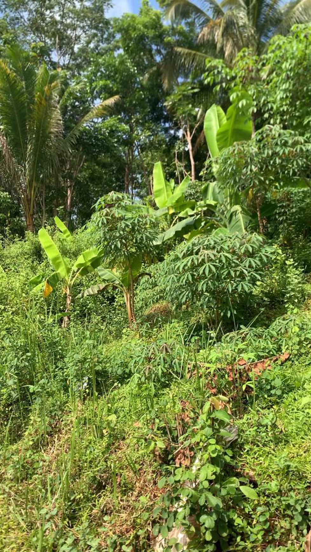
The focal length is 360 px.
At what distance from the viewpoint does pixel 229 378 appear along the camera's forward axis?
2408 mm

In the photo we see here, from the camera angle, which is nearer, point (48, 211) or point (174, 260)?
point (174, 260)

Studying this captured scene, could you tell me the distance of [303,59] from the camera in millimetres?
4090

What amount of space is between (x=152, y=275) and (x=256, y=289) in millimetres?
1566

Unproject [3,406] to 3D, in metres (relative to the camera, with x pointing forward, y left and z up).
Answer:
(2.79, 1.19, -1.03)

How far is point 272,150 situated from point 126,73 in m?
10.4

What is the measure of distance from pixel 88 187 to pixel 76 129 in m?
4.04

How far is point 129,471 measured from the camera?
208cm

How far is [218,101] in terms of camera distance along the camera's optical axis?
12.3m

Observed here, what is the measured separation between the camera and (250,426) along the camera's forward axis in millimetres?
2148

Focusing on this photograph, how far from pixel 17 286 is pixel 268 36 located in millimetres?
11772

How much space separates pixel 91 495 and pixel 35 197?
32.0ft

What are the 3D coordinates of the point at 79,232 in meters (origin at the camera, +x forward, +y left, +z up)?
(7.87, 1.69, 0.97)

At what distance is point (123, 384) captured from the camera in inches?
114

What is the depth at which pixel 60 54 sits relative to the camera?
1490 cm

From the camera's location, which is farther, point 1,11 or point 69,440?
point 1,11

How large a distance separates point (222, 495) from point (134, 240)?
9.14ft

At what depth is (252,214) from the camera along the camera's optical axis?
5590 mm

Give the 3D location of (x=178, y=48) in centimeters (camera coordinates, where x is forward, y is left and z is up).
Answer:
(1223, -78, 786)

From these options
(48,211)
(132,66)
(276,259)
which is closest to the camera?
(276,259)

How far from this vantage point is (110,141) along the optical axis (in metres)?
12.9

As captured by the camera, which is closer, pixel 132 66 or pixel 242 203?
pixel 242 203

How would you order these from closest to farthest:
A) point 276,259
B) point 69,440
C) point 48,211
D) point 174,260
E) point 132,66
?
point 69,440
point 174,260
point 276,259
point 132,66
point 48,211
